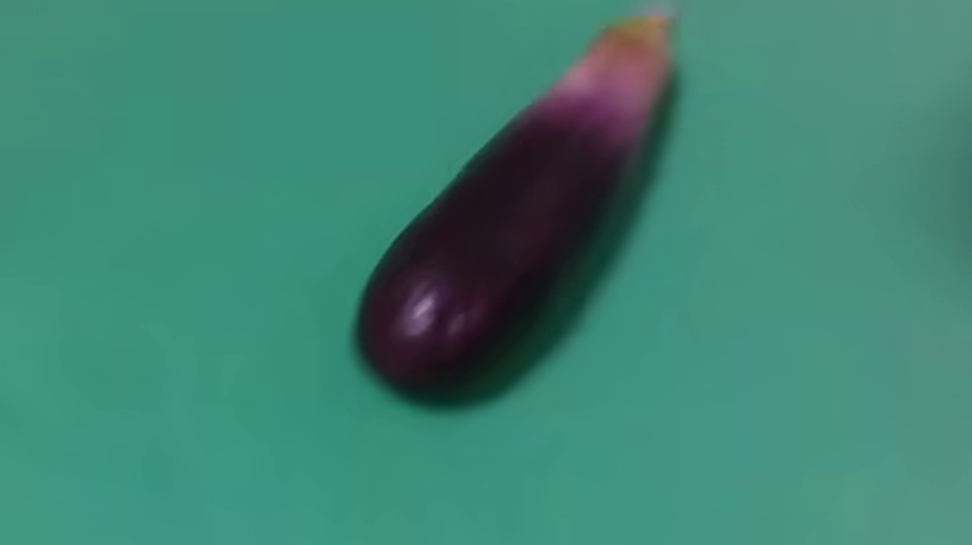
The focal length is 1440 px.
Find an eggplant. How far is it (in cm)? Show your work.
Location: (480, 262)
Edge pixels: (478, 153), (587, 249)
Size in pixels = √((587 - 478)² + (249 - 153)²) = 145 px
True size ≈ 4.0 cm
Distance from the camera = focal length × true size / size in pixels = 1440 × 4.0 / 145 = 39.7 cm
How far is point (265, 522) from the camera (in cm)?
38.9
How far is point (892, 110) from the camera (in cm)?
45.8
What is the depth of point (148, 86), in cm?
45.6
